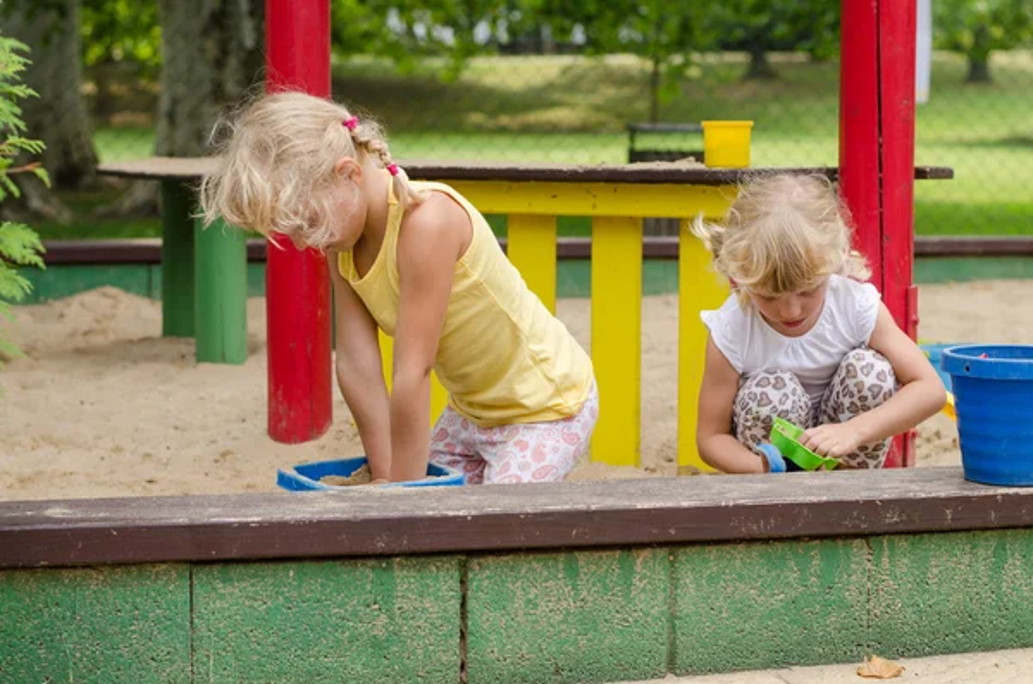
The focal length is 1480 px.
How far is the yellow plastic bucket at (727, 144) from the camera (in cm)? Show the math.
Edges: (703, 143), (750, 143)
True size: about 12.2 cm
Size in the image = 750 - 703 = 47 px
Distance = focal length * true size / size in the image = 1480 * 12.2 / 47 = 384.2 cm
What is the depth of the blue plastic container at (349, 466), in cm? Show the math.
Edges: (276, 480), (462, 474)
True size: about 37.0 cm
Size in the image = sqrt((462 - 276)^2 + (480 - 474)^2) = 186 px
Distance = focal length * true size / size in the image = 1480 * 37.0 / 186 = 294.4 cm
